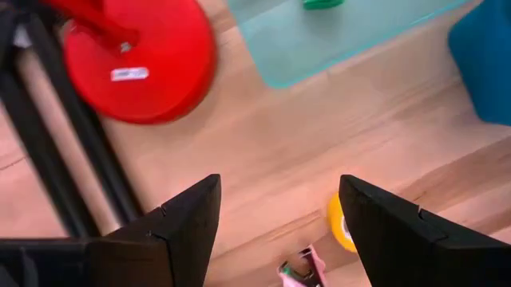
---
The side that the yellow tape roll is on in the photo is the right.
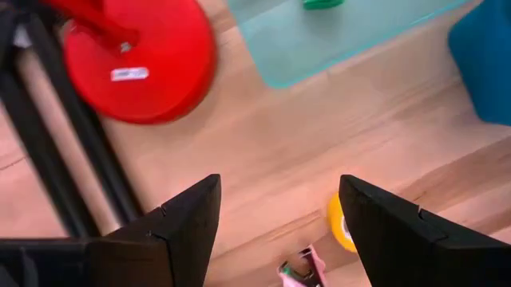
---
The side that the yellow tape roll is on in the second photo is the right.
